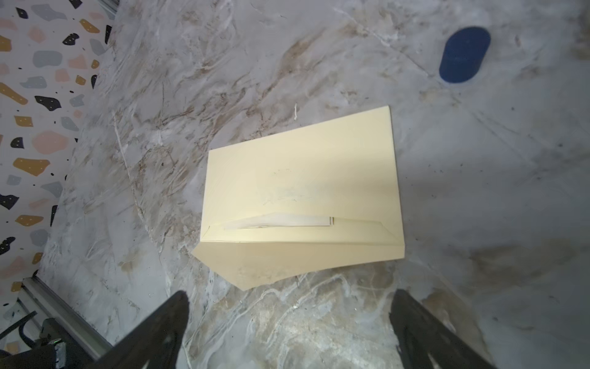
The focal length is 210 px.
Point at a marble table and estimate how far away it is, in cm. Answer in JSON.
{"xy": [318, 339], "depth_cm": 16.9}
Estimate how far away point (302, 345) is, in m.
0.174
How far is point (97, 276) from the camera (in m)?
0.345
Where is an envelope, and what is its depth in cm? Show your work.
Position in the image: (300, 179)
Edge pixels: (281, 132), (309, 272)
Size in pixels = √((309 − 281)² + (272 − 132)²) = 143 px
Physical size ≈ 13.5 cm
Depth = focal length × physical size / size in pixels = 210 × 13.5 / 143 = 19.8 cm
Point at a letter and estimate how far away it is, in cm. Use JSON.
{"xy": [277, 222], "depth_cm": 20.7}
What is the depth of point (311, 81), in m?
0.224
